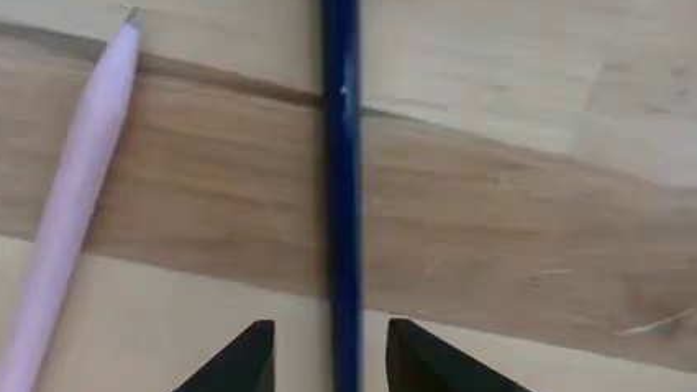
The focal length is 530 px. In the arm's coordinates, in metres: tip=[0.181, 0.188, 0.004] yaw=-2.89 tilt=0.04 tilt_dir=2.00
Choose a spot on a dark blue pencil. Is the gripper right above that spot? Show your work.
Dark blue pencil: pixel (340, 200)
Spot straight below the gripper: (332, 305)
Gap right in the image ≈ 0.001 m
Gap up in the image ≈ 0.024 m
Image right, in the arm's axes = (cos(yaw), sin(yaw)) = (cos(-2.89), sin(-2.89)) = (-0.969, -0.249)
Image up, in the arm's axes = (-sin(yaw), cos(yaw)) = (0.249, -0.969)
Move = gap right × image right + gap up × image up = 0.001 × (-0.969, -0.249) + 0.024 × (0.249, -0.969) = (0.005, -0.024) m
Goal = tip + move = (0.181, 0.188) + (0.005, -0.024) = (0.186, 0.164) m
Distance to move = √(0.005² + (-0.024)²) = 0.025 m
Lined up (within 0.02 m)? 0.025 ≥ 0.02, so no
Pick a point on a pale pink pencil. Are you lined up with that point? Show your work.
Pale pink pencil: pixel (56, 250)
Spot straight below the gripper: (332, 305)
Gap right in the image ≈ -0.060 m
Gap up in the image ≈ 0.014 m
Image right, in the arm's axes = (cos(yaw), sin(yaw)) = (cos(-2.89), sin(-2.89)) = (-0.969, -0.249)
Image up, in the arm's axes = (-sin(yaw), cos(yaw)) = (0.249, -0.969)
Move = gap right × image right + gap up × image up = -0.060 × (-0.969, -0.249) + 0.014 × (0.249, -0.969) = (0.062, 0.001) m
Goal = tip + move = (0.181, 0.188) + (0.062, 0.001) = (0.243, 0.189) m
Distance to move = √(0.062² + 0.001²) = 0.062 m
Lined up (within 0.02 m)? 0.062 ≥ 0.02, so no
